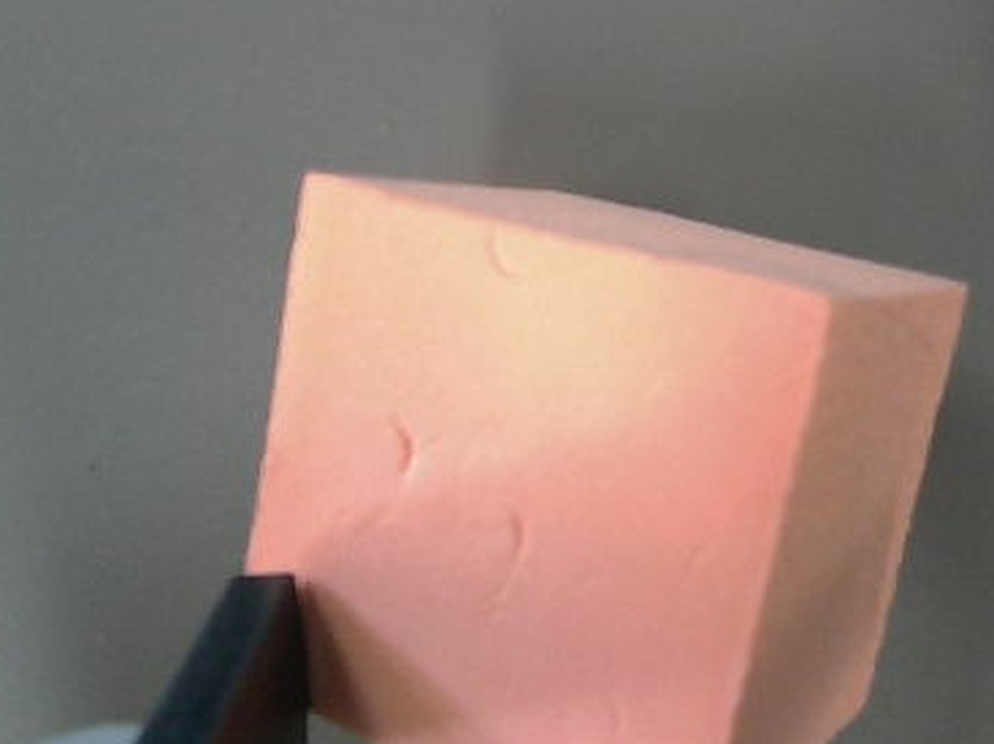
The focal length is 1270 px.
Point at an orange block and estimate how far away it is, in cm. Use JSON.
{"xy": [599, 558], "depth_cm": 12.8}
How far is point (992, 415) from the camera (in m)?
0.20
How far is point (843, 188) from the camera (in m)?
0.19
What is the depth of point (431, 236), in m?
0.13
